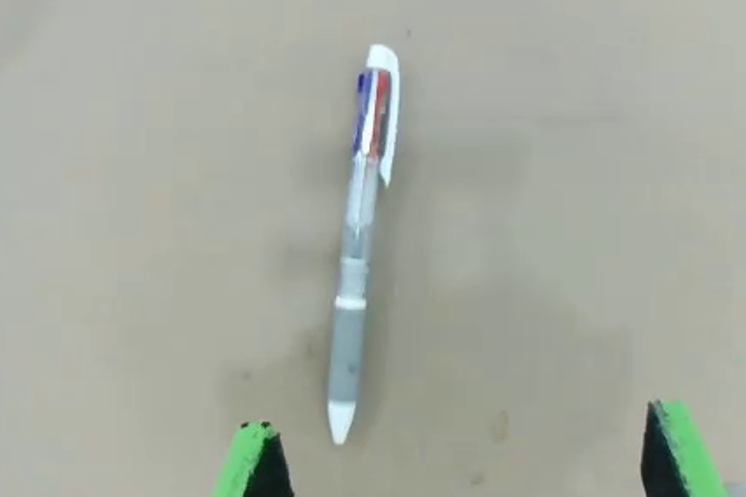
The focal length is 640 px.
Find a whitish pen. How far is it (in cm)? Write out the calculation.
Location: (377, 119)
Edge pixels: (341, 444), (384, 45)
Apparent size = √((384 − 341)² + (444 − 45)²) = 401 px
True size ≈ 14.9 cm
Distance from the camera = focal length × true size / apparent size = 640 × 14.9 / 401 = 23.8 cm
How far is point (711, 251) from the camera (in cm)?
25.1
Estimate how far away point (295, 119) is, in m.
0.221
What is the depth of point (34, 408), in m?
0.214
